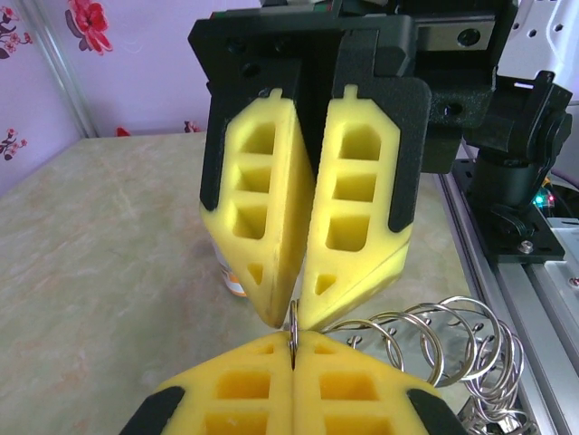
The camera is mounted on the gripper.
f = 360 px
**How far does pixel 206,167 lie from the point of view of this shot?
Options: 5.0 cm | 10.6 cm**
10.6 cm

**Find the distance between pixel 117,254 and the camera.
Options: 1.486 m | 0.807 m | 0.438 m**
0.438 m

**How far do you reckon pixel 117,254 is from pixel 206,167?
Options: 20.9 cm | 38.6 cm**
38.6 cm

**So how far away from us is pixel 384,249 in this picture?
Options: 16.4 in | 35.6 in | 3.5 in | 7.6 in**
3.5 in

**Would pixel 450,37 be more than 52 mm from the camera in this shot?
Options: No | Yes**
Yes

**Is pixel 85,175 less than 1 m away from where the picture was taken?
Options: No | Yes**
Yes

